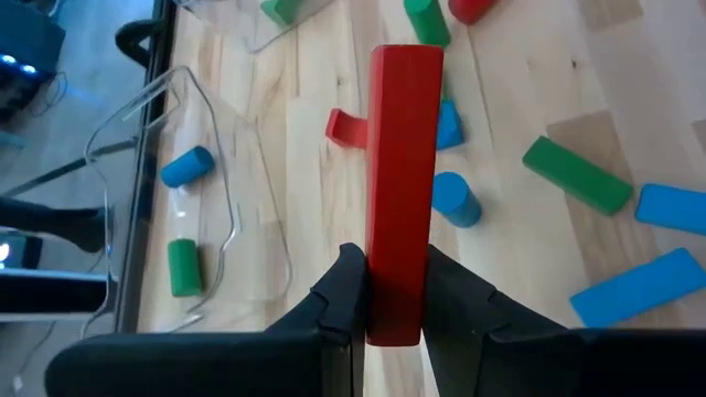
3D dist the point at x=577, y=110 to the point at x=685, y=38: 89 mm
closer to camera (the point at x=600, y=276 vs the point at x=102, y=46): The point at x=600, y=276
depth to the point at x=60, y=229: 1825 mm
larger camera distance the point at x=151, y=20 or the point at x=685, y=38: The point at x=151, y=20
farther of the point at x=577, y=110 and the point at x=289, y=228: The point at x=289, y=228
